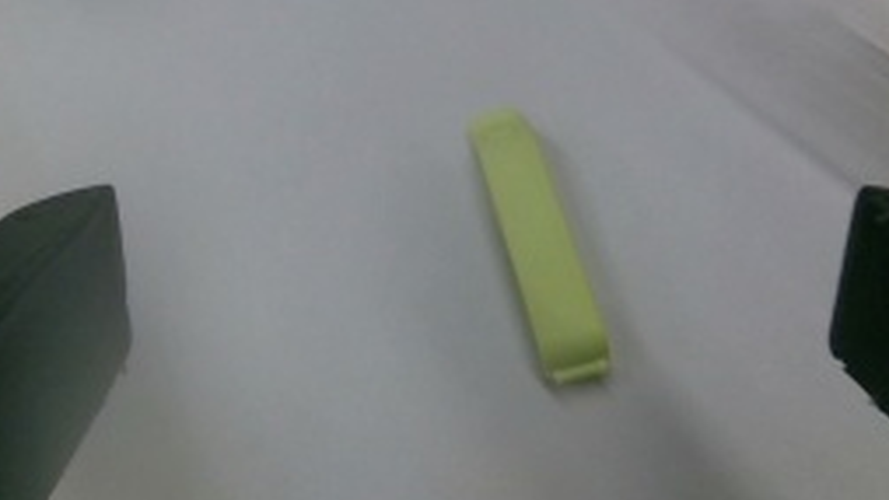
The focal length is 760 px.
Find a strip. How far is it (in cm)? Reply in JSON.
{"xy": [537, 246], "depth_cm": 15.6}
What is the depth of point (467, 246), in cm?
16.9
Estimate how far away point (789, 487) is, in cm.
13.1
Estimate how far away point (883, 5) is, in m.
0.18
